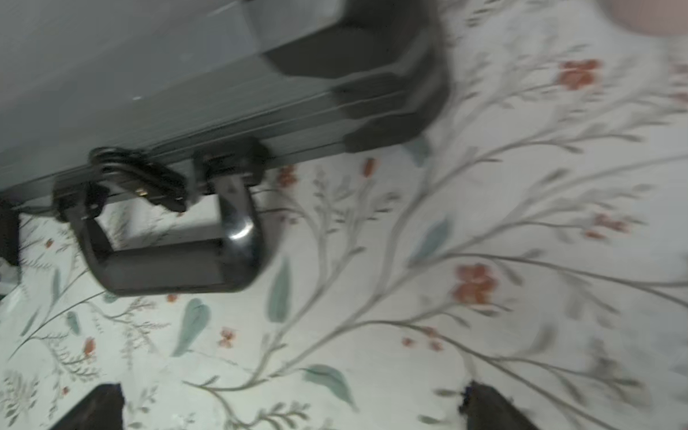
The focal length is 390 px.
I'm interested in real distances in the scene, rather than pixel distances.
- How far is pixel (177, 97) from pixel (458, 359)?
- The distance is about 145 mm.
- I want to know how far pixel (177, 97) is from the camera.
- 141 mm from the camera.
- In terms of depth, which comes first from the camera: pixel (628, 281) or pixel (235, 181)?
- That would be pixel (628, 281).
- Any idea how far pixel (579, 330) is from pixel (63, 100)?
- Straight line: 219 mm.
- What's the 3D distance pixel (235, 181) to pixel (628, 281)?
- Around 158 mm.
